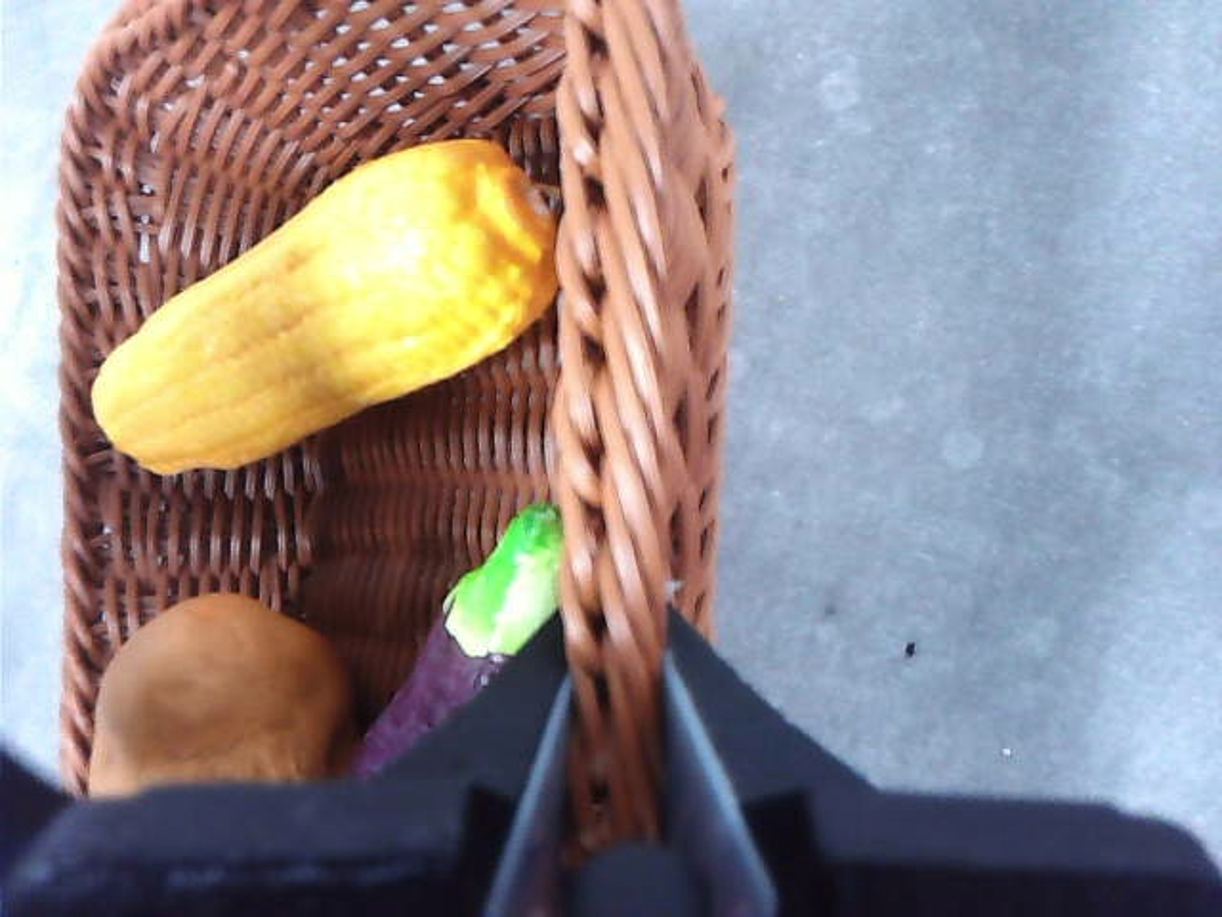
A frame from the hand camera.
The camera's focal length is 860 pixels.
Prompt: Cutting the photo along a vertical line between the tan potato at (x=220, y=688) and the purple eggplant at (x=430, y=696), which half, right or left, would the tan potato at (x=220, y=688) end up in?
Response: left

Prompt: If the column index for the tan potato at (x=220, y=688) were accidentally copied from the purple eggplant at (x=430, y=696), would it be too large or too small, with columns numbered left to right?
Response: too large

